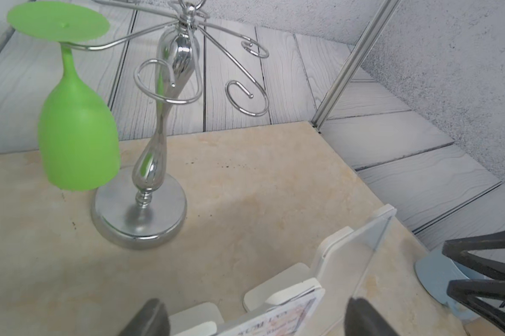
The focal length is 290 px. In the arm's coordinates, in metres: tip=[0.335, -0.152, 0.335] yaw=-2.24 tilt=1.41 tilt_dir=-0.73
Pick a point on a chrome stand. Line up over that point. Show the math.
Chrome stand: at (140, 225)
Spot straight below the gripper: below the picture
Error right in the picture ≈ -0.057 m
Error up in the picture ≈ 0.234 m
Picture right, in the arm's axes = (cos(yaw), sin(yaw)) = (cos(-2.24), sin(-2.24)) = (-0.620, -0.784)
Picture up, in the arm's axes = (-sin(yaw), cos(yaw)) = (0.784, -0.620)
Move = error right × picture right + error up × picture up = -0.057 × (-0.620, -0.784) + 0.234 × (0.784, -0.620) = (0.219, -0.100) m
Target = tip + move = (0.335, -0.152) + (0.219, -0.100) = (0.554, -0.252) m
Distance to move = √(0.219² + (-0.100)²) = 0.241 m
Already lined up (within 0.02 m)? 0.241 ≥ 0.02, so no
